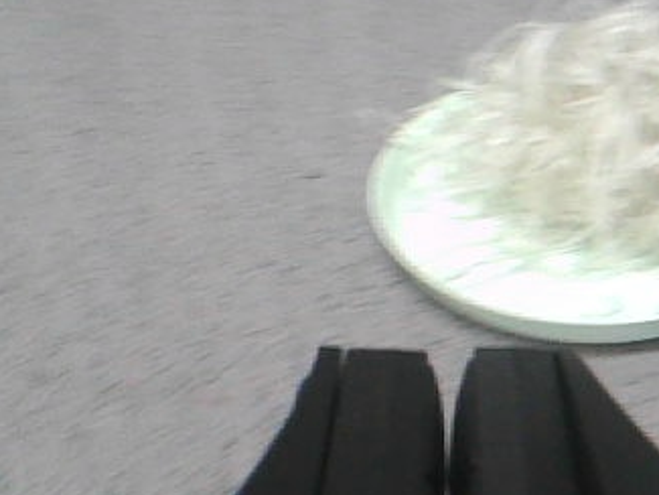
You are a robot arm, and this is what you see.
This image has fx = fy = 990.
### How far does the spot at pixel (x=193, y=143) lie from the point of view of this shot?
52.6 cm.

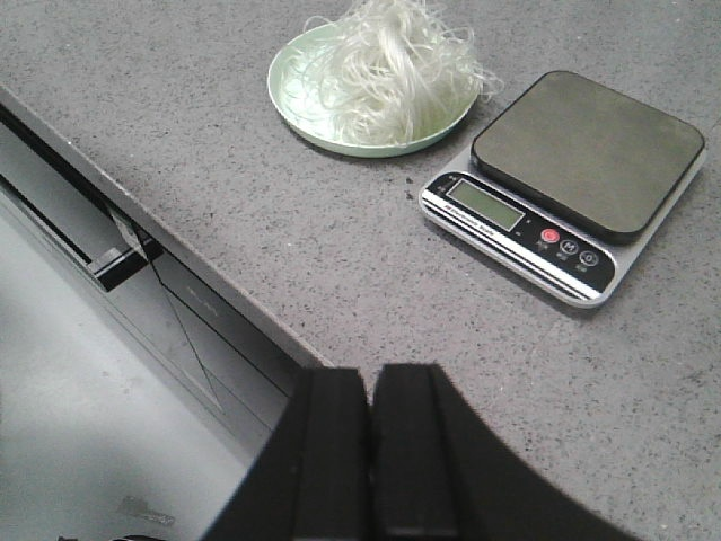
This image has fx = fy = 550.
### How far does the spot at pixel (x=679, y=361) lie from the point of view of this shot?
35.7 cm.

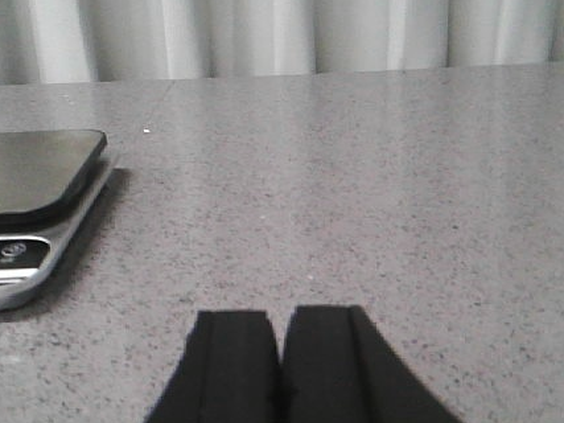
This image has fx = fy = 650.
### How far does the spot at pixel (x=258, y=144) lie from the point of view of this shot?
54.8 cm.

